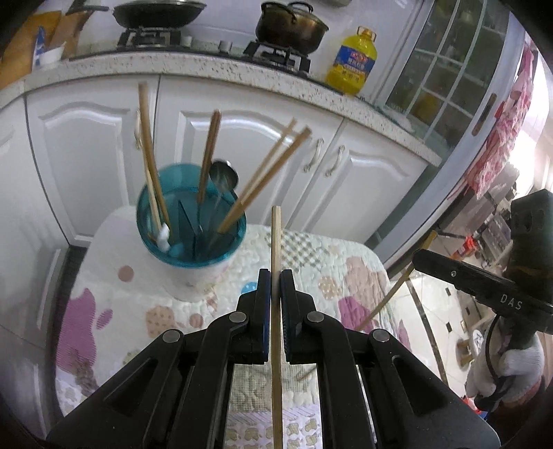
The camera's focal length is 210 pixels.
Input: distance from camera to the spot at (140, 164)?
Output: 45.3 centimetres
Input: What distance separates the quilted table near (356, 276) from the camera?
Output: 39.7 centimetres
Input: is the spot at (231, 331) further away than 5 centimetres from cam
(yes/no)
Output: Yes
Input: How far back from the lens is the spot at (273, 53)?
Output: 54.0 centimetres
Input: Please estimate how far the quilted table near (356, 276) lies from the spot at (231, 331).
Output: 37.8 centimetres
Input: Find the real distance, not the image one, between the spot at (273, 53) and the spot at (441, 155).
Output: 73.2 centimetres
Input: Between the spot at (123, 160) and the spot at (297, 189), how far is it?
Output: 50.1 centimetres
